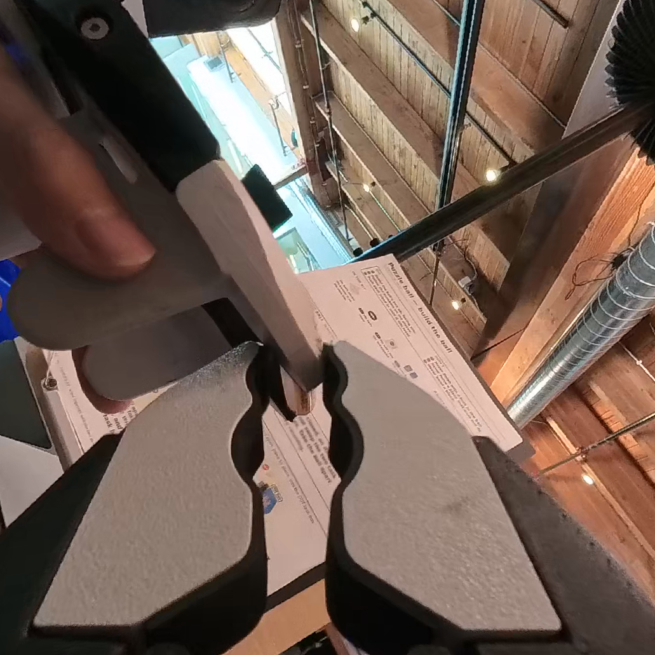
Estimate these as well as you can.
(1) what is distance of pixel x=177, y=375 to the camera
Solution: Around 169 mm.
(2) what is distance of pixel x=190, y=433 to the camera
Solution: Around 92 mm.
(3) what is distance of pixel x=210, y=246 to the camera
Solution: Around 113 mm.
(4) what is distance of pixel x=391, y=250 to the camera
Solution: Around 943 mm.
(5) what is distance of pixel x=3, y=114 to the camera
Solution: Around 110 mm.
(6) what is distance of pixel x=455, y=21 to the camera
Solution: Around 4270 mm.
